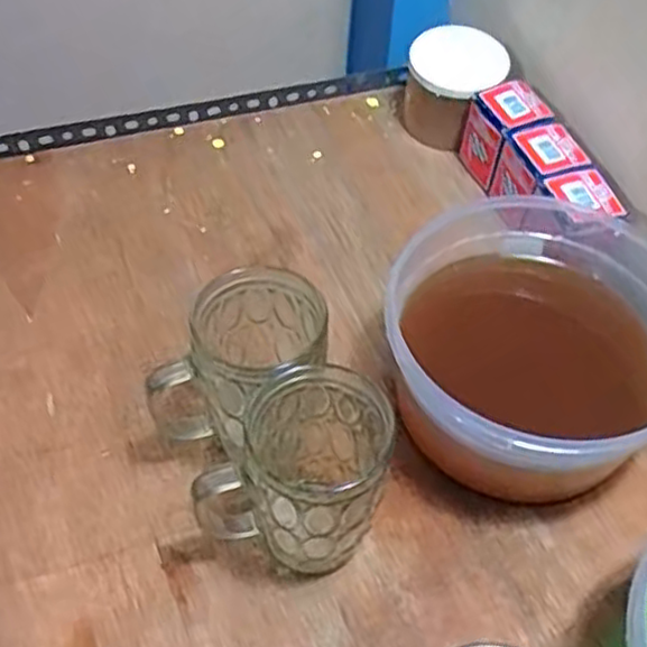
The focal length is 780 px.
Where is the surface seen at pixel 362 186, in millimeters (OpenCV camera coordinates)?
(35, -121, 690)

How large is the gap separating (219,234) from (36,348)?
0.173m

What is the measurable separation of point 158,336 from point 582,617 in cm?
35.1

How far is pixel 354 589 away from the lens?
46.9 cm

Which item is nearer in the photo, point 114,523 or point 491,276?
point 114,523

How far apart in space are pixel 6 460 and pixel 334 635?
0.243 m

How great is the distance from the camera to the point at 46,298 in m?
0.592

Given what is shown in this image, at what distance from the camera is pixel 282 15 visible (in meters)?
0.896

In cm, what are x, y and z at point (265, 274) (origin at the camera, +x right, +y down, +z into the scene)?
(-3.5, -2.9, 46.2)

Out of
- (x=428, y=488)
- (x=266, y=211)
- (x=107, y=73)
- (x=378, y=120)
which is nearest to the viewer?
(x=428, y=488)

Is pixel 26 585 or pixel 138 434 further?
pixel 138 434

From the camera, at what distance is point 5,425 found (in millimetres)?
533

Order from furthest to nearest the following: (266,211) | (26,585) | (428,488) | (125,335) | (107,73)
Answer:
(107,73)
(266,211)
(125,335)
(428,488)
(26,585)

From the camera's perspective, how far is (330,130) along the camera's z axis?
0.734 m

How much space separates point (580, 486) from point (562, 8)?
382 millimetres

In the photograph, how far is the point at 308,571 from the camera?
1.556ft

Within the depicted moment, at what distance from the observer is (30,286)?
0.602m

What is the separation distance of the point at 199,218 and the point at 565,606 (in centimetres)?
41.0

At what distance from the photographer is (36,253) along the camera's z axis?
62.6 centimetres

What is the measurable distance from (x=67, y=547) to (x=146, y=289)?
21.1 cm

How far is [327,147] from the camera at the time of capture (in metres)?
0.721

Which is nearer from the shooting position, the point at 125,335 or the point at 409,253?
the point at 409,253

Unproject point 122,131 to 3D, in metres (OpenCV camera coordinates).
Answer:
(-0.183, -0.175, 0.712)
